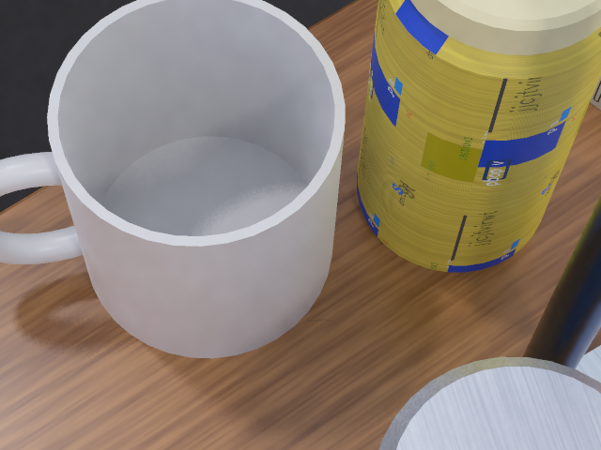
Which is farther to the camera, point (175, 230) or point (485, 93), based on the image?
point (175, 230)

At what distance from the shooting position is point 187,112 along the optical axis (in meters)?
0.474

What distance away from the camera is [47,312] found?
1.525 feet

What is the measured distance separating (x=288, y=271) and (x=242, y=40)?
0.074m

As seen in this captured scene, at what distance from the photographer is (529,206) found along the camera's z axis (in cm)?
43.5

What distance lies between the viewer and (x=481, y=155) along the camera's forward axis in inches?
15.44

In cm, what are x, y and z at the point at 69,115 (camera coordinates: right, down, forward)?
(-6.9, -3.3, 41.3)

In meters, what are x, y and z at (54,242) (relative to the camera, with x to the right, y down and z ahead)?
(-0.080, 0.006, 0.448)

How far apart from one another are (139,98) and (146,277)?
7.6cm

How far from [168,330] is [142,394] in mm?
28

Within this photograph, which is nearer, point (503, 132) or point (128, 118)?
point (503, 132)

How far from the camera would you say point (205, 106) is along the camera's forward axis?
0.472 meters

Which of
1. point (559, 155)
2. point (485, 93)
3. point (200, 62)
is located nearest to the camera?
point (485, 93)

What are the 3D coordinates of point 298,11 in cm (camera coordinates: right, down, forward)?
(-0.2, -17.2, 111.3)

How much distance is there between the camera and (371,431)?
449 mm

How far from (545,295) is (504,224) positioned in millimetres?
45

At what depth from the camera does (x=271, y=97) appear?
0.454m

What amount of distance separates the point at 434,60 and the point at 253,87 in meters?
0.108

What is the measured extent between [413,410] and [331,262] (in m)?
0.141

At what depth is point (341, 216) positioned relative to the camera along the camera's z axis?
483 millimetres

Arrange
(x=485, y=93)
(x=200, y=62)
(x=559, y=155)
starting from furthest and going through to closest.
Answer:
(x=200, y=62) > (x=559, y=155) > (x=485, y=93)

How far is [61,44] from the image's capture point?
0.941 meters
